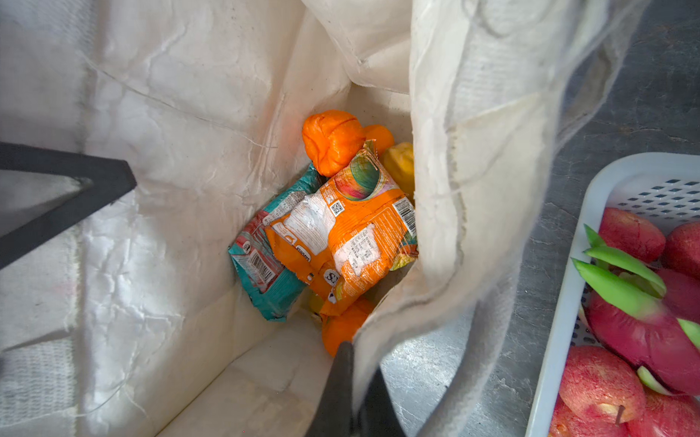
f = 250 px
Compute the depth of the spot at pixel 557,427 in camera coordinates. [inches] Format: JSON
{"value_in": 9.6}
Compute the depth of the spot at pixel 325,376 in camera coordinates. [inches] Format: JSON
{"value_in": 10.0}
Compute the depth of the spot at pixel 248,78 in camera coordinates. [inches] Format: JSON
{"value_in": 7.6}
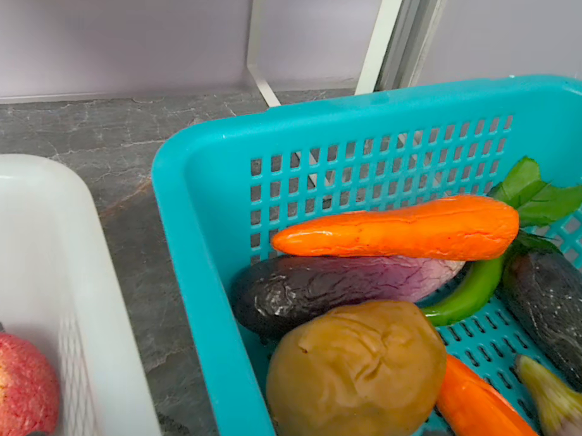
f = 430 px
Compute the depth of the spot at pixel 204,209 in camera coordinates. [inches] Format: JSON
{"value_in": 7.7}
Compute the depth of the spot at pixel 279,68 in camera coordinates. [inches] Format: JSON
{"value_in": 18.3}
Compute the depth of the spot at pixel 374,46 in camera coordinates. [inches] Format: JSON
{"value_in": 9.9}
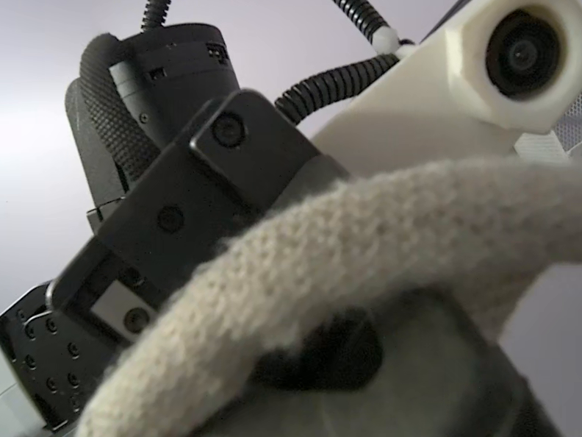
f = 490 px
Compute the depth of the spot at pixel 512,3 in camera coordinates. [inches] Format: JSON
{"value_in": 4.6}
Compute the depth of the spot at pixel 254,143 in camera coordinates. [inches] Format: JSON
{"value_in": 4.6}
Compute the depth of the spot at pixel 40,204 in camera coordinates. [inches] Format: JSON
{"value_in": 26.2}
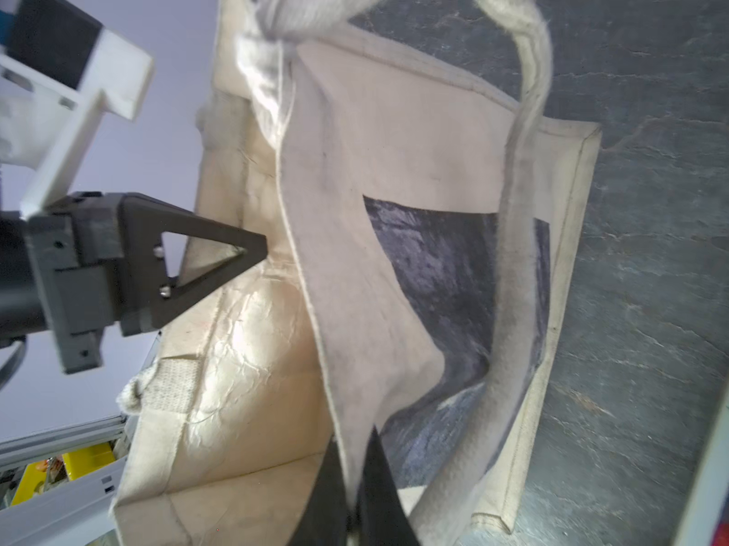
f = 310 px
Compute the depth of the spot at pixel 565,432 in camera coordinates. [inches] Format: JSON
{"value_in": 13.2}
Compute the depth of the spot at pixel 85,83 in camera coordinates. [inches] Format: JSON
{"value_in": 5.0}
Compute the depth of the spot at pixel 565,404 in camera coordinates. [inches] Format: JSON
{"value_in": 13.3}
